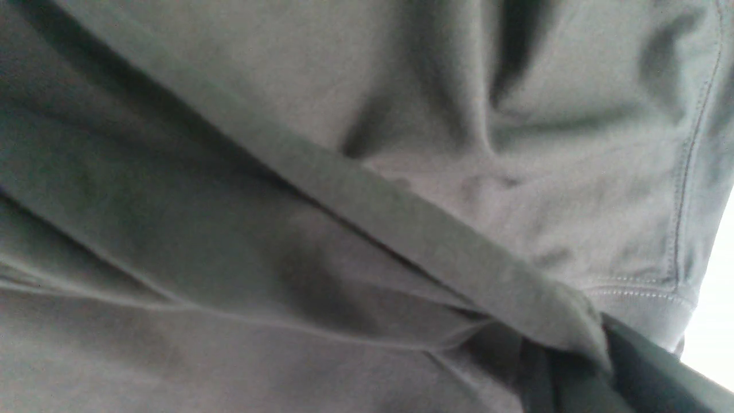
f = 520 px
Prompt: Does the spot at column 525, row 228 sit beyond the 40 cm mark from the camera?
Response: No

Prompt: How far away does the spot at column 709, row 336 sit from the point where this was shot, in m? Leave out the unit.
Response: 0.250

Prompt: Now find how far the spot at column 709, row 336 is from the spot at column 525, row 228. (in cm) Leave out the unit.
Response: 13.8

